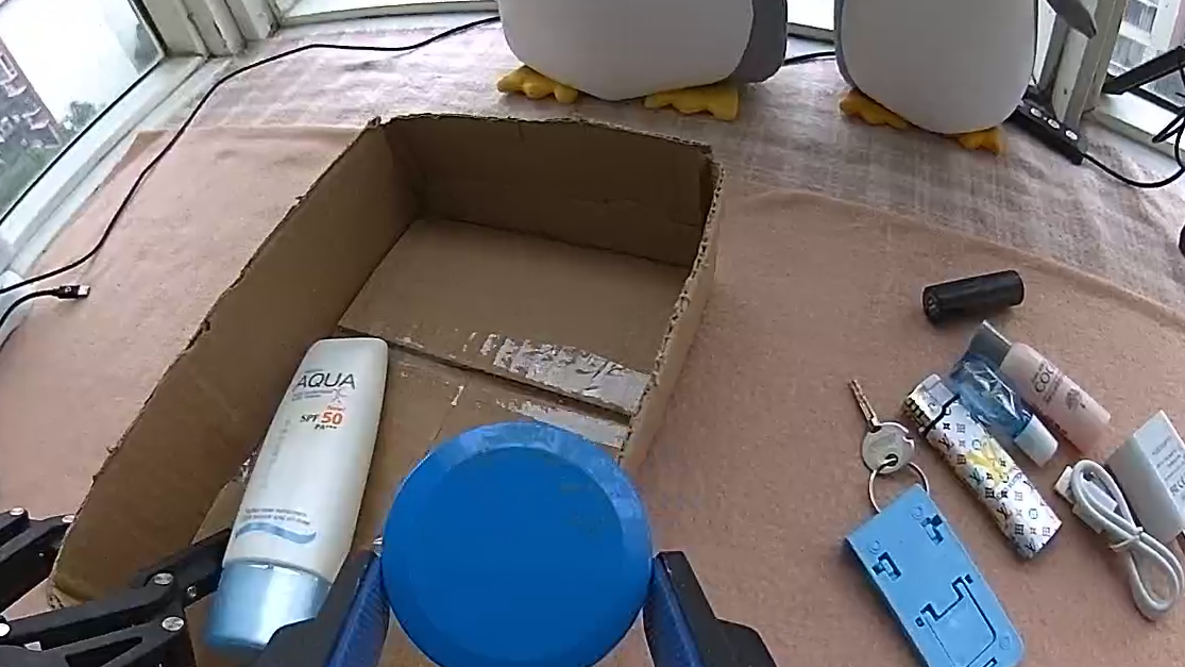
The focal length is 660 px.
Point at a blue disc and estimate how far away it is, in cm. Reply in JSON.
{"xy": [519, 539], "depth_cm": 10.4}
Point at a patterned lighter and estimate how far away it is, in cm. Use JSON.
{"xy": [949, 429], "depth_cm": 20.6}
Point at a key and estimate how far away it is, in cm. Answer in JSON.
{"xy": [891, 444], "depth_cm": 21.6}
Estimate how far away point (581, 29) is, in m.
0.33
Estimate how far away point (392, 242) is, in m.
0.32
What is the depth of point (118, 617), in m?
0.17
